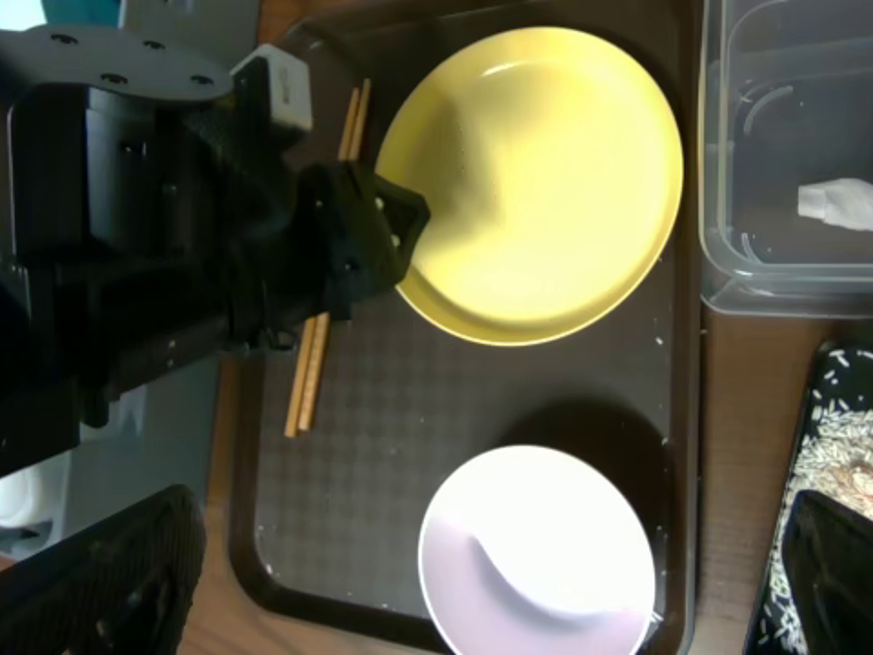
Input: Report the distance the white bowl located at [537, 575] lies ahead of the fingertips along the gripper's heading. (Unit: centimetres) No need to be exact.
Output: 17 centimetres
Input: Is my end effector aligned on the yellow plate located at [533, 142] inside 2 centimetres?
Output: no
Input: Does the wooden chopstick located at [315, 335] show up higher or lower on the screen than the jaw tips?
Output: higher
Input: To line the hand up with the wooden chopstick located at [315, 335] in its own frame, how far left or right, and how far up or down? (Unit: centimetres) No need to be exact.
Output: left: 11 centimetres, then down: 10 centimetres
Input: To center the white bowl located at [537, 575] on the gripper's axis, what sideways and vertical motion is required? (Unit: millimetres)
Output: right: 27 millimetres, then down: 188 millimetres
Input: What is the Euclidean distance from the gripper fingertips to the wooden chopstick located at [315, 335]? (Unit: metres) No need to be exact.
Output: 0.32 metres
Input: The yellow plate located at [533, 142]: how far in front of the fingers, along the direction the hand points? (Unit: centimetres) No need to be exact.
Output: 29 centimetres
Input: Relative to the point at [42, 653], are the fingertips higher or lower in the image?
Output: higher
